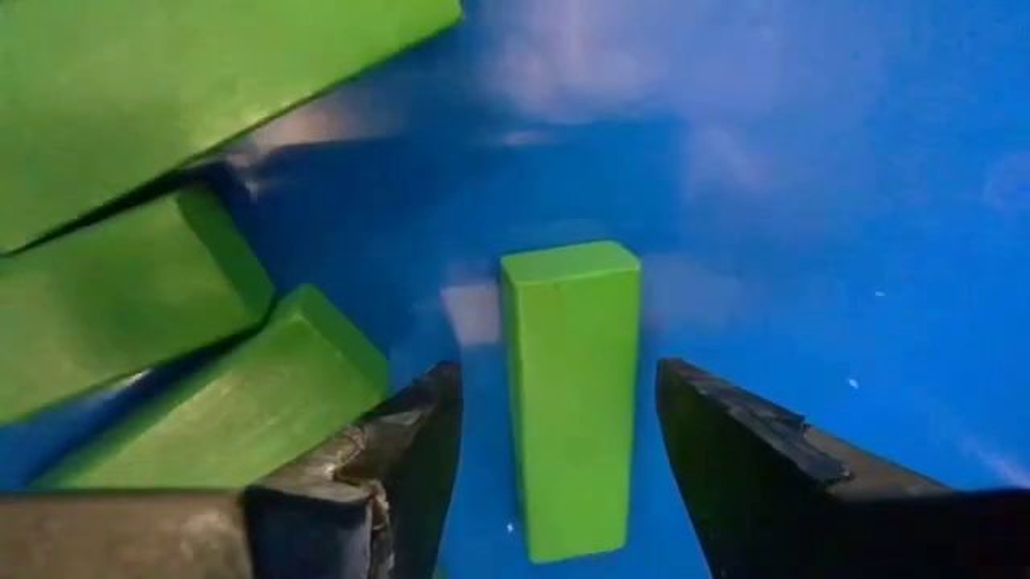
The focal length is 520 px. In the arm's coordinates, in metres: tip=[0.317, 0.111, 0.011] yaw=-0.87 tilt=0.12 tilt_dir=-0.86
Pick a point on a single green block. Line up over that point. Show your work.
Single green block: at (567, 386)
Going straight down, the gripper lands at: (566, 384)
Offset right in the picture ≈ -0.001 m
Offset up in the picture ≈ 0.003 m
Picture right, in the arm's axes = (cos(yaw), sin(yaw)) = (cos(-0.87), sin(-0.87)) = (0.645, -0.764)
Picture up, in the arm's axes = (-sin(yaw), cos(yaw)) = (0.764, 0.645)
Move = offset right * picture right + offset up * picture up = -0.001 * (0.645, -0.764) + 0.003 * (0.764, 0.645) = (0.002, 0.003) m
Goal = tip + move = (0.317, 0.111) + (0.002, 0.003) = (0.319, 0.114) m
Distance to move = sqrt(0.002^2 + 0.003^2) = 0.004 m
Lined up before moving (within 0.02 m)? 0.004 < 0.02, so yes
